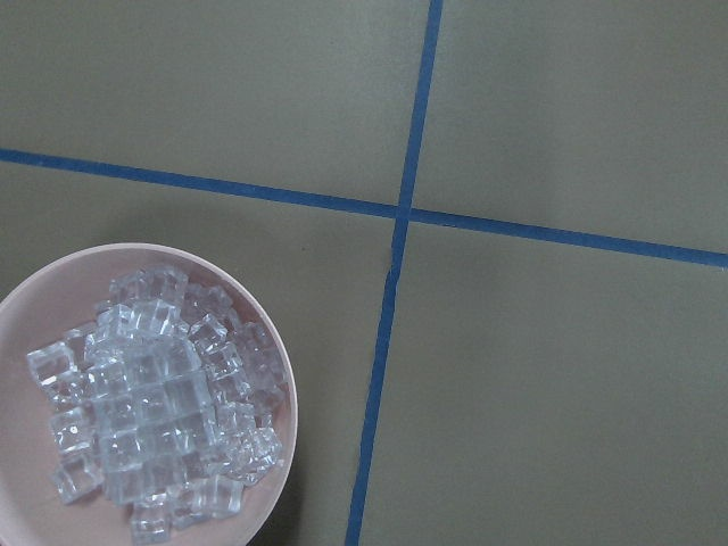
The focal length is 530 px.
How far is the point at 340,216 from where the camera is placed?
40.7cm

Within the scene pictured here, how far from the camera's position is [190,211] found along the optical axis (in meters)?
0.41

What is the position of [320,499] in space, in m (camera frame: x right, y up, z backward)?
(-0.034, -0.170, -0.391)

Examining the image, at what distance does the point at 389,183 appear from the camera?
0.41m

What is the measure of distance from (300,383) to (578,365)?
208 millimetres

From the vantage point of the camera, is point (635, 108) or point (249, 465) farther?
point (635, 108)

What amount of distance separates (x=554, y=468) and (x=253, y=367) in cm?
23.2

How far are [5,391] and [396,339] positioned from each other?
26.4 centimetres

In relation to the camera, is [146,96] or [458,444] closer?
[458,444]

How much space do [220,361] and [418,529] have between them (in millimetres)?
191

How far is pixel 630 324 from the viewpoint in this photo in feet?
1.29

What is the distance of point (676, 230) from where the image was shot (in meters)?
0.40

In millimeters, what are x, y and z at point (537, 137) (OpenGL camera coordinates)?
(133, 104, -407)

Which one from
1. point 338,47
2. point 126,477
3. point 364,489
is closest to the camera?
point 126,477

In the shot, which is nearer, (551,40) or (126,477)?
(126,477)

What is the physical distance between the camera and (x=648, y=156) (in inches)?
15.85

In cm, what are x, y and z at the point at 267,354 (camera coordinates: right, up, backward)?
(-6.4, -5.5, -34.7)

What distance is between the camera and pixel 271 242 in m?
0.41

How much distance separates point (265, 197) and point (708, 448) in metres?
0.38

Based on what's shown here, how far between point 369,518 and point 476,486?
0.08 metres

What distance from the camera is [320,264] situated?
40.5cm

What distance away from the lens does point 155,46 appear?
42.4 cm

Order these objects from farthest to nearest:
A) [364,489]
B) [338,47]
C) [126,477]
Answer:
[338,47], [364,489], [126,477]
